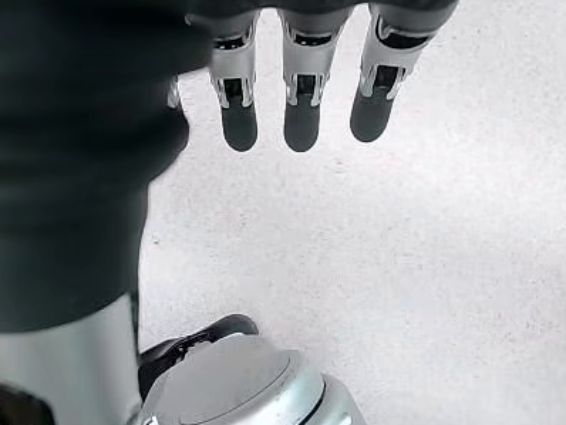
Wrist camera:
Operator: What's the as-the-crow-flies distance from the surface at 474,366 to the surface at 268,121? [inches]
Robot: ~15.3 inches
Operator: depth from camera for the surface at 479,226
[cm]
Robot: ~57.4 centimeters
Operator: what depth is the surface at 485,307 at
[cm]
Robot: ~56.0 centimeters
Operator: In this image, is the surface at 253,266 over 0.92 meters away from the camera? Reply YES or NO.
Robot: NO
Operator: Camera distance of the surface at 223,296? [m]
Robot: ~0.544 meters
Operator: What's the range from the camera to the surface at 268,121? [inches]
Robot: ~22.9 inches
